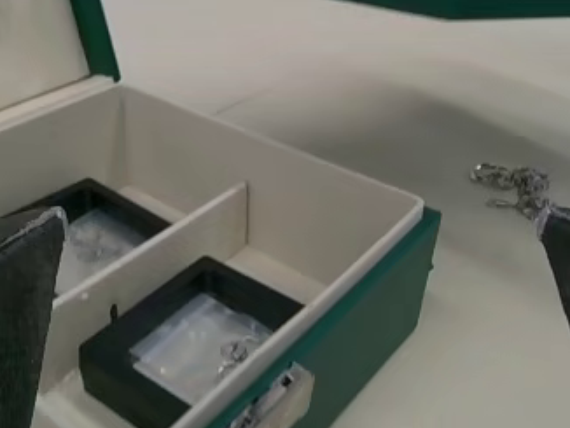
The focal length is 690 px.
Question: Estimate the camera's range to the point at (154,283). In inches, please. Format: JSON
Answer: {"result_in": 10.5}

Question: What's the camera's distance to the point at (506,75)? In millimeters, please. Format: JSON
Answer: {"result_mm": 530}

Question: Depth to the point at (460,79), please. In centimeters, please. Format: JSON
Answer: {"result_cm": 51.9}

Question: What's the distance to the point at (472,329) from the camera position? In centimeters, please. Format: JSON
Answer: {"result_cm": 29.2}

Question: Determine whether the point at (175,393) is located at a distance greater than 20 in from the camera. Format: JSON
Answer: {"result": false}

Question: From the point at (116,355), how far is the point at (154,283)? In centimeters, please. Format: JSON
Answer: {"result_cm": 3.5}

